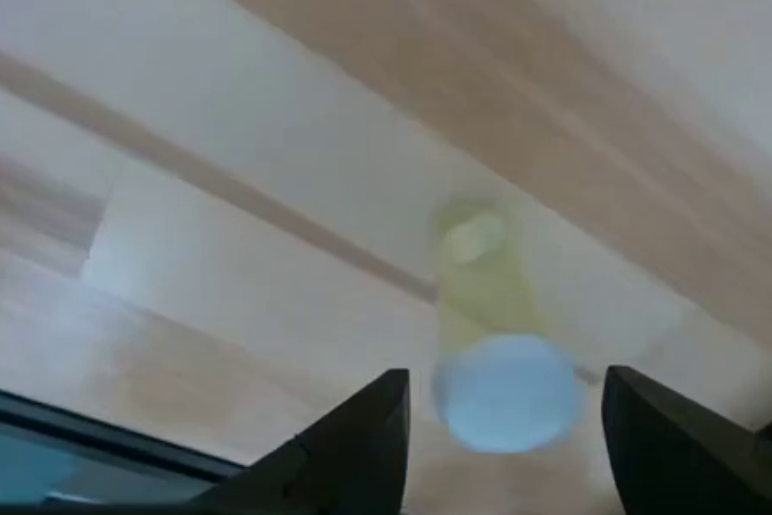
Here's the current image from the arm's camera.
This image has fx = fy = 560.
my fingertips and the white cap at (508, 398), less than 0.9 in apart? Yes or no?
Yes
